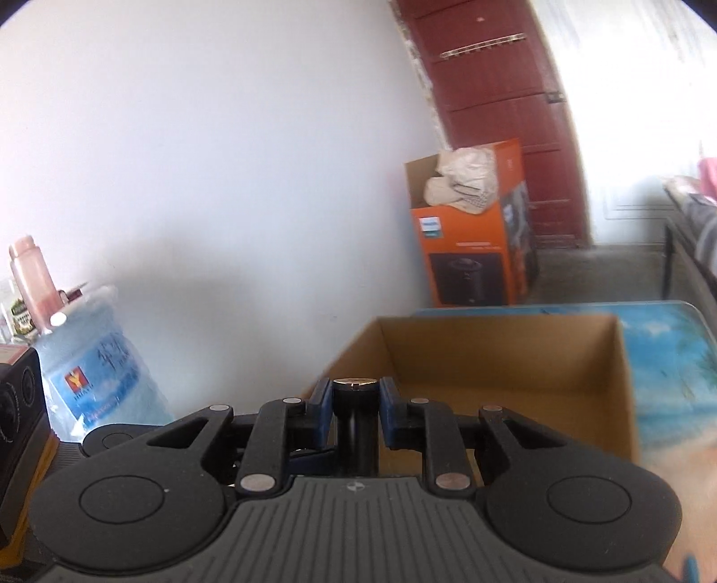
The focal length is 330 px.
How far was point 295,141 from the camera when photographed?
1.029 metres

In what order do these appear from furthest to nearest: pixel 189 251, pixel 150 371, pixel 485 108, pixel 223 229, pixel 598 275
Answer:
pixel 485 108 → pixel 598 275 → pixel 223 229 → pixel 189 251 → pixel 150 371

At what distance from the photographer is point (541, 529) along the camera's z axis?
0.040 m

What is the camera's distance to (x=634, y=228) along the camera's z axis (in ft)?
4.586

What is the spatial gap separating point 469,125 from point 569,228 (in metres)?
0.856

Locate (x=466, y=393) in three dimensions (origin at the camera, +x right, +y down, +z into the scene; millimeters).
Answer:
(142, 114, 410)

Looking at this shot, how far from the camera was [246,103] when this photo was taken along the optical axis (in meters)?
0.869

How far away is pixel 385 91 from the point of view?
1420 mm

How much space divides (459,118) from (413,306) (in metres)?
1.197

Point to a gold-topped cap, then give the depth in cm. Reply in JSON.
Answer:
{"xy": [356, 406], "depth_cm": 12.8}

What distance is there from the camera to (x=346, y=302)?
1245 millimetres

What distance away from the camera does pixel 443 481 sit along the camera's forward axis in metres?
0.057

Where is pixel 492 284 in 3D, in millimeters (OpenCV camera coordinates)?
(574, -93, 1334)

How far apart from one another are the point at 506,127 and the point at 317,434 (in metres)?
2.045

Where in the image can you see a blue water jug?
(94, 372)

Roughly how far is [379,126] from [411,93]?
0.485 m

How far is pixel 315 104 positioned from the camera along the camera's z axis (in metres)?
1.084

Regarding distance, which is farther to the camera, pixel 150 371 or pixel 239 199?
pixel 239 199

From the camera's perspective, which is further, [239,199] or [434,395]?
[239,199]
